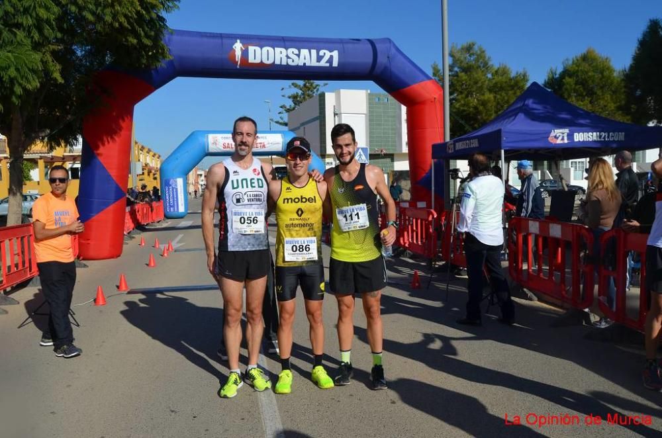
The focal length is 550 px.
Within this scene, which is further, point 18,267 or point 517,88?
point 517,88

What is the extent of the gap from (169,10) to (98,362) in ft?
28.1

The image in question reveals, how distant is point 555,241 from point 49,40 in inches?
339

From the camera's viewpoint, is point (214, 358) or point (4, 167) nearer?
point (214, 358)

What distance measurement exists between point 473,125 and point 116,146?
25104 millimetres

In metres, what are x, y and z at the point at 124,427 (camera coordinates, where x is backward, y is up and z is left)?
(-3.65, -1.39, 1.38)

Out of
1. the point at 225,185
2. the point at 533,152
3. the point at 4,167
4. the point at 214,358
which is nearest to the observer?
the point at 225,185

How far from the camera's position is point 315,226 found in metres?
4.18

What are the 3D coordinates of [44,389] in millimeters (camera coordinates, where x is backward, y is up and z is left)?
(-4398, -1372, 2304)

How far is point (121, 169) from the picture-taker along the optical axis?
1209cm

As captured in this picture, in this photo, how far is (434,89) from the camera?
47.5 ft

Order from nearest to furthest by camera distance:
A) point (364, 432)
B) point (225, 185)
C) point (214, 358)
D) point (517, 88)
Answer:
point (364, 432) → point (225, 185) → point (214, 358) → point (517, 88)

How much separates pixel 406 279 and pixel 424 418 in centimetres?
540

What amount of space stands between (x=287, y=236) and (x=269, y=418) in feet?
4.27

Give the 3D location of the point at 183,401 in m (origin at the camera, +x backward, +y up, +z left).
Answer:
(-4.06, -1.36, 1.09)

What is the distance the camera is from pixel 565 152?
41.3 ft

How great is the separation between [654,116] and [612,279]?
20.9 metres

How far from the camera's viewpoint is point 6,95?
9.10 metres

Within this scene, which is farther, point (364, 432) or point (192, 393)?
point (192, 393)

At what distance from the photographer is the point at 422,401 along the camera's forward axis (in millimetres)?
3965

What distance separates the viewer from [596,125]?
10062mm

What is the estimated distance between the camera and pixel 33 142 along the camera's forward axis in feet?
38.3

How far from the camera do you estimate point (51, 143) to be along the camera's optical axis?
13289 millimetres
